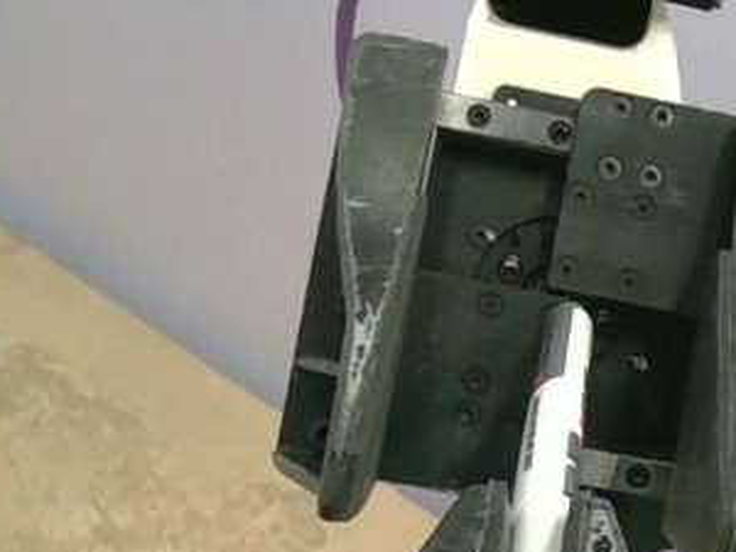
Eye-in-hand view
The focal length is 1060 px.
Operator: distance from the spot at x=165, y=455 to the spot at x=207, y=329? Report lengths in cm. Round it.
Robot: ~15 centimetres.
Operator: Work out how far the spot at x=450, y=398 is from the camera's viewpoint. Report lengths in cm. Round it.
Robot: ~25 centimetres.
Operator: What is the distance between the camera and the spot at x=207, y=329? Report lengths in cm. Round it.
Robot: ~93 centimetres.
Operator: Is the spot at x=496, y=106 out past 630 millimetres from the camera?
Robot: No.
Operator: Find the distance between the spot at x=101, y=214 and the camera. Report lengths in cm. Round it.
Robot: ~92 centimetres.
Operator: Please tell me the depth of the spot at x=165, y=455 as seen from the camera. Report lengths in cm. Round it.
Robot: ~80 centimetres.
